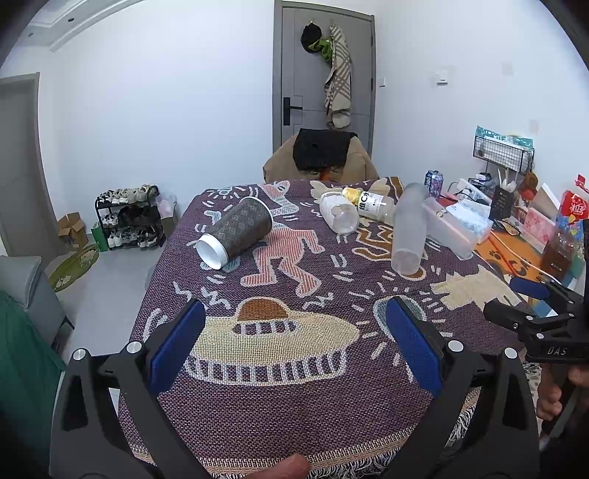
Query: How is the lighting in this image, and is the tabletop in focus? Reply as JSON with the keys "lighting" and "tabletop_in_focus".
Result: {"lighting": "bright and even", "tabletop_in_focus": true}
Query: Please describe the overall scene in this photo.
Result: A gripper with blue pads reaches over a table covered by a dark purple cloth with cream and pink designs, with several cups and containers lying on it. To the right is a cluttered surface with a can, bottles and other items, and a hand holds a black device. The room behind has white walls and grey doors.
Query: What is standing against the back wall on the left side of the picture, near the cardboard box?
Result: A black rack holding shoes
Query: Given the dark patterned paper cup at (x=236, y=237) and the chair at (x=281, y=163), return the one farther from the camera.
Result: the chair
